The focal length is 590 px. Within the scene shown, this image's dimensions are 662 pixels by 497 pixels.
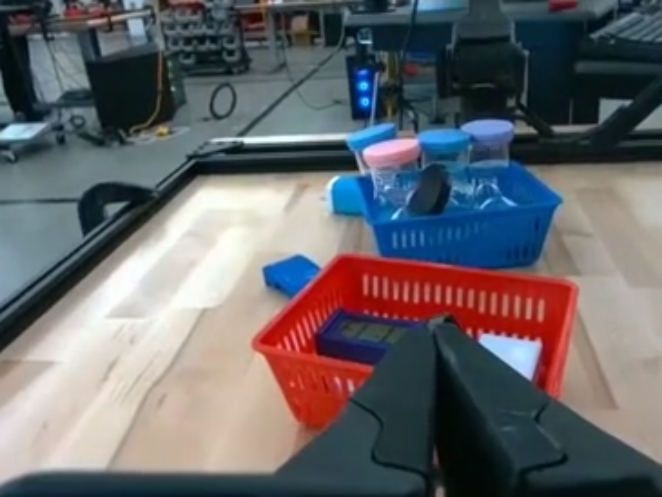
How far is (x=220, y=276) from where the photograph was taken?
0.502 meters

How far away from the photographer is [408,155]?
441 millimetres

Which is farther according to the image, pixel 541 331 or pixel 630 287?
pixel 630 287

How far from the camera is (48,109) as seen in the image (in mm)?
4359

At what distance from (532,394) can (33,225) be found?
320.8 centimetres

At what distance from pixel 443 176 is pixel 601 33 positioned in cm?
67.6

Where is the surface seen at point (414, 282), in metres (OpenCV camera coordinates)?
(0.054, 0.021, 0.374)

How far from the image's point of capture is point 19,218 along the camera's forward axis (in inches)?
120.21

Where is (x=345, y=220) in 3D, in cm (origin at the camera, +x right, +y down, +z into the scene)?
(1.6, -2.8, 58.7)

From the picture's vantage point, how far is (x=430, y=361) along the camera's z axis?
86 millimetres

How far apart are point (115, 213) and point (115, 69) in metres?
3.892

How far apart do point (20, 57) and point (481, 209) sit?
4438 mm

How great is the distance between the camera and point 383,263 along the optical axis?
1.249ft

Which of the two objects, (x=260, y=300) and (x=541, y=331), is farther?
(x=260, y=300)

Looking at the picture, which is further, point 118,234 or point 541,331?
point 118,234

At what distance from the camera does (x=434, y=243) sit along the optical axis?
1.468ft

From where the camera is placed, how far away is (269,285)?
0.479 meters

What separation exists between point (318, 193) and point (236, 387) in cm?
33.4

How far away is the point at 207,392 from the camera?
1.200 feet

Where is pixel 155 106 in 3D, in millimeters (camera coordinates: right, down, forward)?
(-1272, -1040, 4387)

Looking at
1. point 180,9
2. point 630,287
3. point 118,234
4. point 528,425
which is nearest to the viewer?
point 528,425

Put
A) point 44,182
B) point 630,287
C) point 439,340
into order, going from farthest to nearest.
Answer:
point 44,182 > point 630,287 > point 439,340

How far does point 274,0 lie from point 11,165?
2.462 m
